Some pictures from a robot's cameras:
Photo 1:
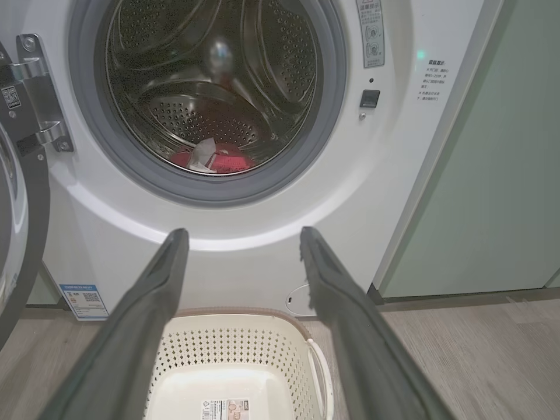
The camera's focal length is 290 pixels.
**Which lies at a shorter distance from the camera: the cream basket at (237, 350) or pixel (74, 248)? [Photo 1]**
pixel (74, 248)

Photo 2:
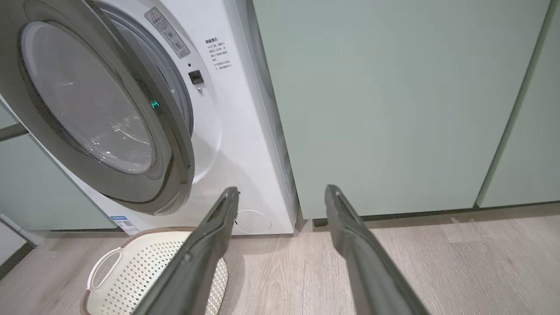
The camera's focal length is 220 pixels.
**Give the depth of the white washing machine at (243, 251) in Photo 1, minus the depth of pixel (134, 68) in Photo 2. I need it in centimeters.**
22.1

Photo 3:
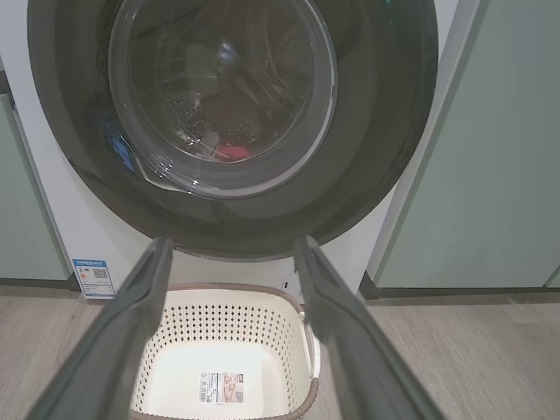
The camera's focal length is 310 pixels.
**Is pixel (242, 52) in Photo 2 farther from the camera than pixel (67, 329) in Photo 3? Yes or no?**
No.

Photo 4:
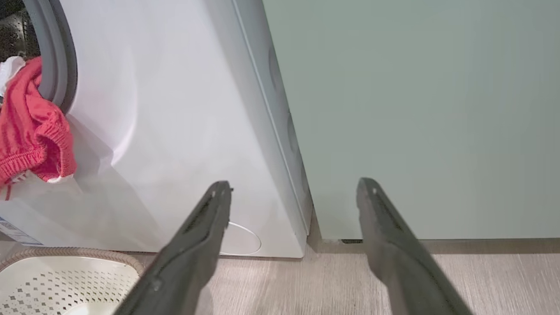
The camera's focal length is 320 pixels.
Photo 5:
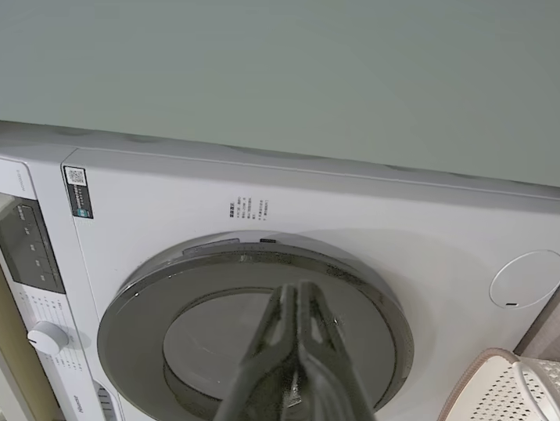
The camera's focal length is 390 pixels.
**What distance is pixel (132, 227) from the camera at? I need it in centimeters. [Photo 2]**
69.9

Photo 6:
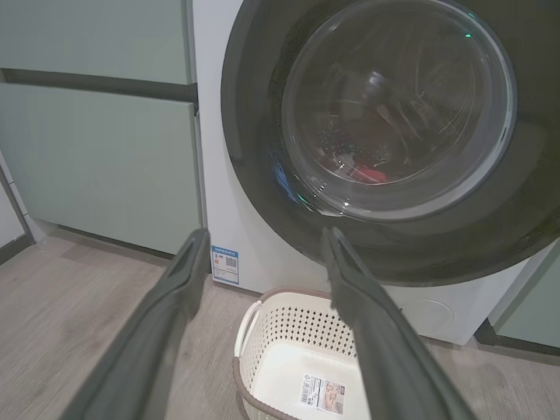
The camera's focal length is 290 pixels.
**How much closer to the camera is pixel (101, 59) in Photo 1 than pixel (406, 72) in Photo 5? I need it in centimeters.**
8.6

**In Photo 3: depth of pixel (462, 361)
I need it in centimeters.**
67.3

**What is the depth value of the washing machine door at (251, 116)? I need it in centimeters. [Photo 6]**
44.0

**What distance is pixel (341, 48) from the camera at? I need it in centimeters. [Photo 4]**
22.6

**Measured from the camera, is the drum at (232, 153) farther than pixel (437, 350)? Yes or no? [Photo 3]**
No.

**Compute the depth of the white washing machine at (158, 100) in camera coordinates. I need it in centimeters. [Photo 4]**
28.3

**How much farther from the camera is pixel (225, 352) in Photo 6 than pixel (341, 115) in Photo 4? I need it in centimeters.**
34.2

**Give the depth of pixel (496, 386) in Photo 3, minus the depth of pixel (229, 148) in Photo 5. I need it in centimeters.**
15.8

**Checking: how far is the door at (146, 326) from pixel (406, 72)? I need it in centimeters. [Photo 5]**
47.0

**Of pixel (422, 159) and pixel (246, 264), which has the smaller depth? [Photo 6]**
pixel (422, 159)

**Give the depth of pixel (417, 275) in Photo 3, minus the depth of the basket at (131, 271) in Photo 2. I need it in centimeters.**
12.9

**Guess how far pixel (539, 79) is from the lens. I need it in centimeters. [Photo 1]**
37.7

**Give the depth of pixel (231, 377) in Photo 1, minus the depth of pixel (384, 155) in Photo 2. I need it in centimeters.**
10.2

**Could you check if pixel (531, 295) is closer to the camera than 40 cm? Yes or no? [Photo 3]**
No.

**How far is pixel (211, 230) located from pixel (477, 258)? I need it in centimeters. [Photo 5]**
36.3

